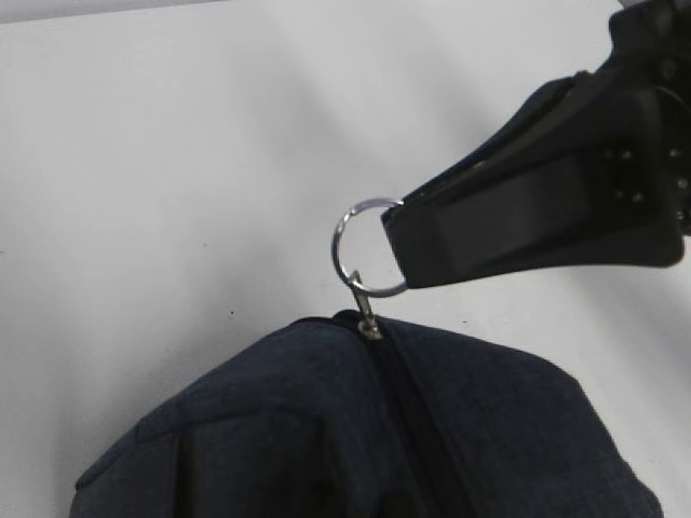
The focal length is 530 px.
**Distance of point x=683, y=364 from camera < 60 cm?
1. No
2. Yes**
2. Yes

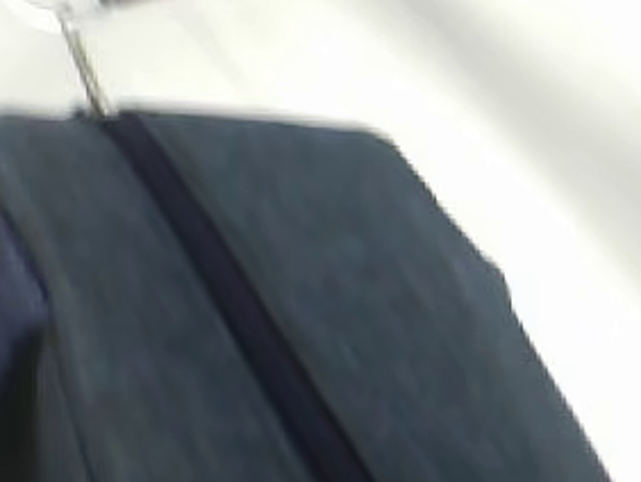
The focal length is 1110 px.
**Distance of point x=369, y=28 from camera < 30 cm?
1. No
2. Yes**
1. No

